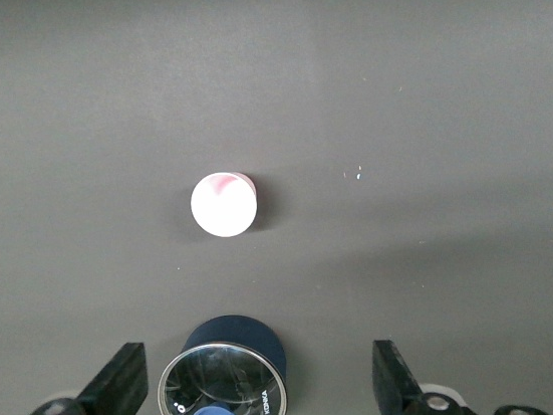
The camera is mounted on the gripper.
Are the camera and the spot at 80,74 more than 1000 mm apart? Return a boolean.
False
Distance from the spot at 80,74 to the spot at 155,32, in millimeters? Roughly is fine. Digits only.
113
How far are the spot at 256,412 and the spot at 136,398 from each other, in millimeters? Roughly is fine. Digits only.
419
